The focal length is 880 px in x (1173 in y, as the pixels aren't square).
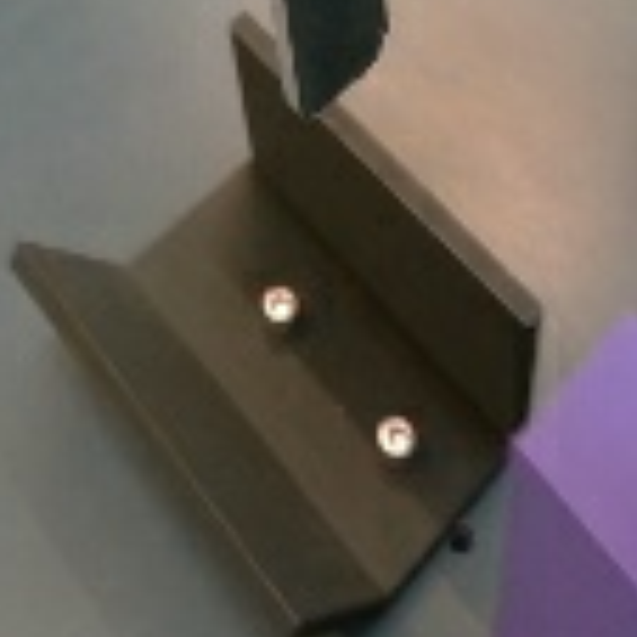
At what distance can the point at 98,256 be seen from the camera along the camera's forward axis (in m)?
0.303

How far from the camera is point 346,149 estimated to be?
24.6 cm

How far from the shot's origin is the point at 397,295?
260mm

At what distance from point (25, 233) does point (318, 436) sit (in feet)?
0.393

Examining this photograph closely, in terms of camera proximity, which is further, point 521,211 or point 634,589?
point 521,211

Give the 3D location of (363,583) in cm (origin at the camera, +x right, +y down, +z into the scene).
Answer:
(1.2, 5.2, 22.7)

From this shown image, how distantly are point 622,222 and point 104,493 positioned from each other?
175 millimetres

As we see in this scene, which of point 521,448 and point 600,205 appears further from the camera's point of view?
point 600,205

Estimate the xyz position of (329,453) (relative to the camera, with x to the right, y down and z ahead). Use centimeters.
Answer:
(0.4, 2.9, 25.1)

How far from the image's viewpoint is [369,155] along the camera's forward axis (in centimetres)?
24.3

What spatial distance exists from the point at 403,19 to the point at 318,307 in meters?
0.111

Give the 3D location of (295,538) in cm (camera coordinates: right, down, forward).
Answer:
(-0.5, 4.2, 22.4)

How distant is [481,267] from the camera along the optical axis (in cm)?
22.2

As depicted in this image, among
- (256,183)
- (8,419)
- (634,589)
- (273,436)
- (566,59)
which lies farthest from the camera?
(566,59)

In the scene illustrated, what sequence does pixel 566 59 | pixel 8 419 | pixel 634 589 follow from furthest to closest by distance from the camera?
pixel 566 59 → pixel 8 419 → pixel 634 589

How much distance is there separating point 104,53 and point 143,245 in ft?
0.246

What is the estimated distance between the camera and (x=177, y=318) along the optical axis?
278 millimetres

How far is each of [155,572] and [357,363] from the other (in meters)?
0.072

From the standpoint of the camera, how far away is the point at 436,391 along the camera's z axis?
0.256 metres

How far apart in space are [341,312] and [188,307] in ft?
0.153

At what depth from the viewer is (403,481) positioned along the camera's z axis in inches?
9.62

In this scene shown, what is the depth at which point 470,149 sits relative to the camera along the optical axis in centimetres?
30.8

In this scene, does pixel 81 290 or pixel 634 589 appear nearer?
pixel 634 589
